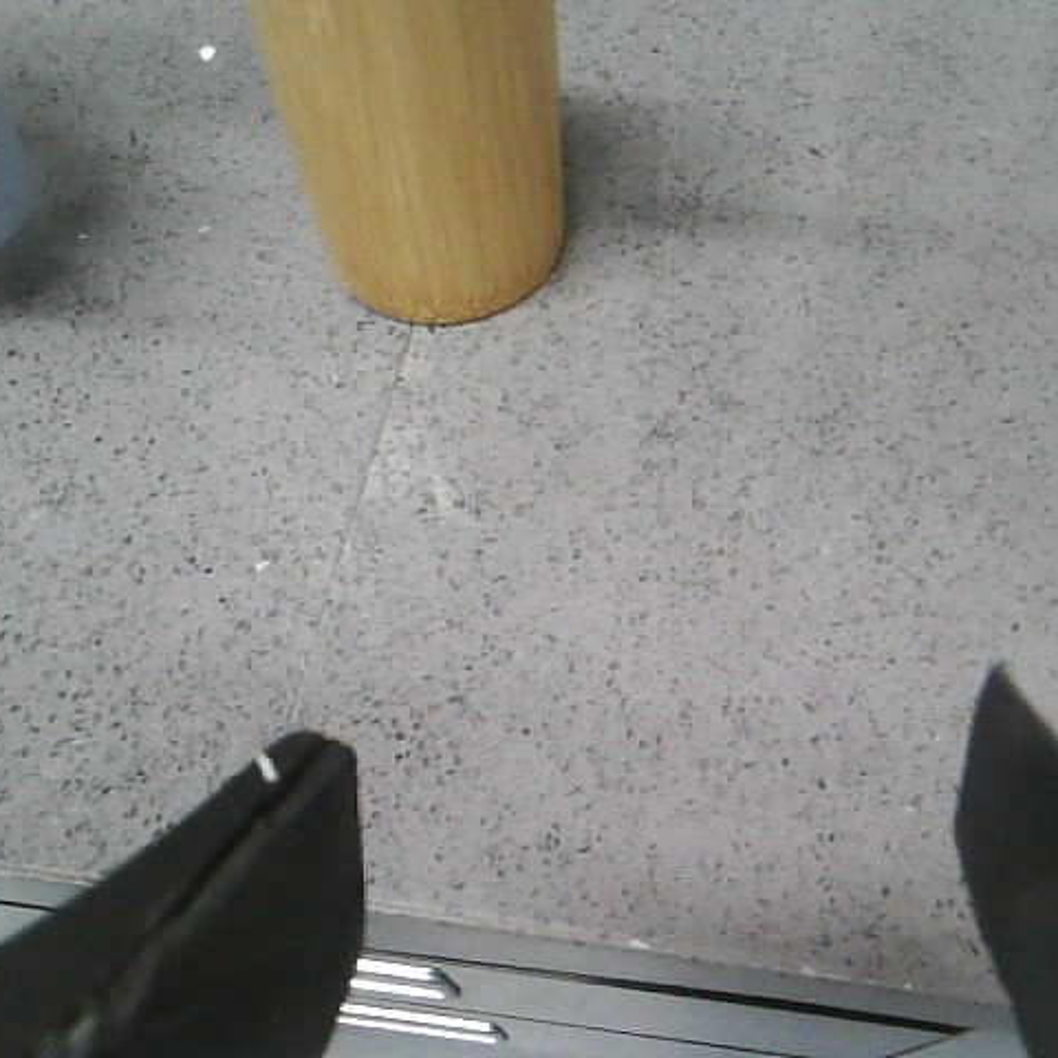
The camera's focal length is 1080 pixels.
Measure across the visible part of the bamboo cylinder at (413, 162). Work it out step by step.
Real span ≈ 7.5 cm
Edge pixels: (298, 162), (560, 162)
Span in the image = 560 - 298 = 262 px
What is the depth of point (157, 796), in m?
0.269
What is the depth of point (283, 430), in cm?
32.5
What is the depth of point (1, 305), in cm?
35.0
